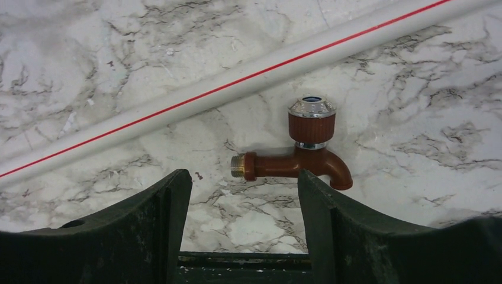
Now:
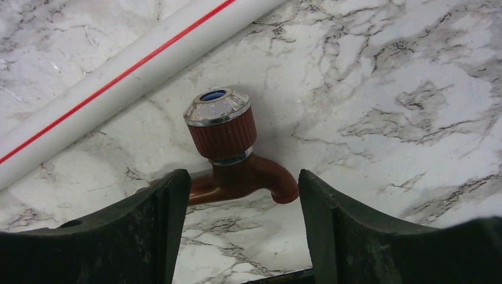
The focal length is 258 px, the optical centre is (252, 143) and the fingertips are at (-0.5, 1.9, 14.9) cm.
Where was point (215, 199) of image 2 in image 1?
[286, 175]
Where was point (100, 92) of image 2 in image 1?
[237, 82]
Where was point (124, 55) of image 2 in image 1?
[261, 61]
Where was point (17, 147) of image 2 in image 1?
[160, 110]
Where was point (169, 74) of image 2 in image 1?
[282, 79]
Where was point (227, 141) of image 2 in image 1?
[316, 131]
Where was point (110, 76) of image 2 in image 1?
[247, 72]
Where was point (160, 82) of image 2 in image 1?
[273, 83]
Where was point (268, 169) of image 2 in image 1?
[333, 161]
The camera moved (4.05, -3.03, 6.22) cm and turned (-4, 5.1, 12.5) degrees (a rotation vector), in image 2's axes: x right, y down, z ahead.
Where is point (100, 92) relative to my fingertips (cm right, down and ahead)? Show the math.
In image 1: (237, 82)
Lens distortion: small
With the camera's turn undone = (237, 82) rotated by (4, -5.1, -12.5) degrees = (198, 69)
Parallax in x = 198 - 100 = 98 px
Pixels from centre = 198 - 252 = -54 px
Depth = (focal length · move right - pixels from centre · move ahead) / parallax = (258 · 4.05 - (-54) · 6.22) / 98 = (1044.9 - (-335.88)) / 98 = 1380.78 / 98 = 14.1 cm
Right of the camera = (x - centre x) · depth / focal length = (100 - 252) · 14.1 / 258 = -8.3 cm
Down from the camera = (y - centre y) · depth / focal length = (92 - 143) · 14.1 / 258 = -2.8 cm
From the fingertips = (right, down, depth) - fingertips = (-8.3, -2.8, 14.1) - (-0.5, 1.9, 14.9) = (-7.8, -4.7, -0.8) cm
Is that point where the fingertips would close? no
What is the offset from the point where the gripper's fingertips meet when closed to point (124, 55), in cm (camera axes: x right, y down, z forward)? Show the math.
In image 1: (261, 61)
Lens distortion: small
With the camera's turn undone = (261, 61) rotated by (4, -5.1, -12.5) degrees = (218, 43)
Parallax in x = 218 - 124 = 94 px
Pixels from centre = 218 - 252 = -34 px
Depth = (focal length · move right - pixels from centre · move ahead) / parallax = (258 · 4.05 - (-34) · 6.22) / 94 = (1044.9 - (-211.48)) / 94 = 1256.38 / 94 = 13.4 cm
Right of the camera = (x - centre x) · depth / focal length = (124 - 252) · 13.4 / 258 = -6.6 cm
Down from the camera = (y - centre y) · depth / focal length = (55 - 143) · 13.4 / 258 = -4.6 cm
From the fingertips = (right, down, depth) - fingertips = (-6.6, -4.6, 13.4) - (-0.5, 1.9, 14.9) = (-6.1, -6.5, -1.5) cm
Is that point where the fingertips would close? no
